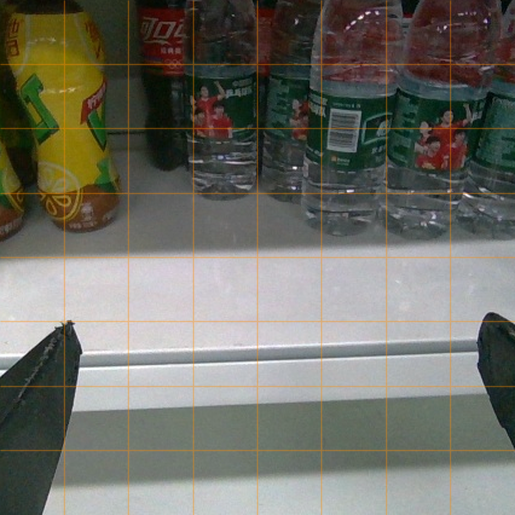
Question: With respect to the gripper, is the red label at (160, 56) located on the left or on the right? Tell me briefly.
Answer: Left, judging by the image.

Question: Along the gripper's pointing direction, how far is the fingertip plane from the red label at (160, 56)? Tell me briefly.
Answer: Roughly 0.399 m.

